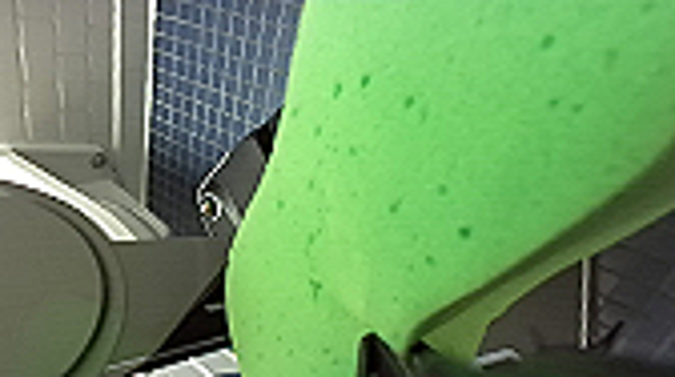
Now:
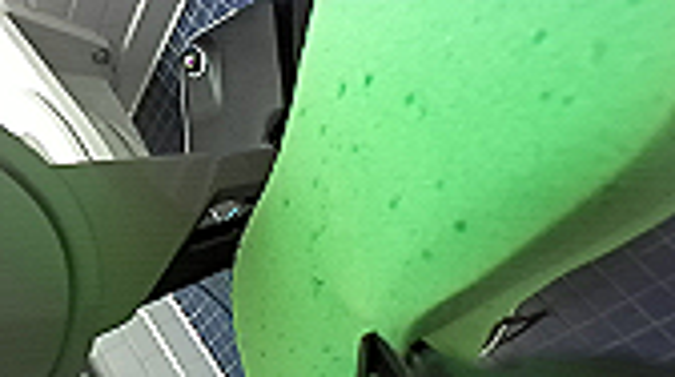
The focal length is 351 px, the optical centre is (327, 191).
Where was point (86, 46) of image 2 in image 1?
[83, 157]
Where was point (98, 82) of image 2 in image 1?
[104, 183]
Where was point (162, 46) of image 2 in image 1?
[147, 134]
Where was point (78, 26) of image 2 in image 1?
[72, 143]
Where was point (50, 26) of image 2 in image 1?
[49, 150]
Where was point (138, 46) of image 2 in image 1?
[127, 142]
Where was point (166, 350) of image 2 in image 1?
out of view
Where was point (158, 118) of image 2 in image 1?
[165, 196]
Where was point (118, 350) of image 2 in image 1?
out of view
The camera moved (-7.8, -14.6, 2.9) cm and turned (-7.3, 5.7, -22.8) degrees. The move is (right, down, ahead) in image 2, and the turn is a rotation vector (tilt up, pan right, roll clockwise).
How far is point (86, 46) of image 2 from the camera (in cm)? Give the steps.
Match in image 1: (83, 157)
Lens distortion: small
Corrected for the turn = (83, 157) rotated by (7.3, -5.7, 22.8) degrees = (63, -4)
Parallax in y = -4 − 46 = -50 px
Pixels from centre = -4 − 191 = -195 px
Depth = (focal length × move down − pixels from centre × move ahead) / parallax = (351 × (-14.6) − (-195) × 2.9) / (-50) = (-5124.6 − (-565.5)) / (-50) = -4559.1 / (-50) = 91.2 cm
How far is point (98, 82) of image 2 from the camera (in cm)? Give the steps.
Match in image 1: (104, 183)
Lens distortion: small
Corrected for the turn = (104, 183) rotated by (7.3, -5.7, 22.8) degrees = (77, 34)
Parallax in y = 34 − 82 = -48 px
Pixels from centre = 34 − 191 = -157 px
Depth = (focal length × move down − pixels from centre × move ahead) / parallax = (351 × (-14.6) − (-157) × 2.9) / (-48) = (-5124.6 − (-455.3)) / (-48) = -4669.3 / (-48) = 97.3 cm
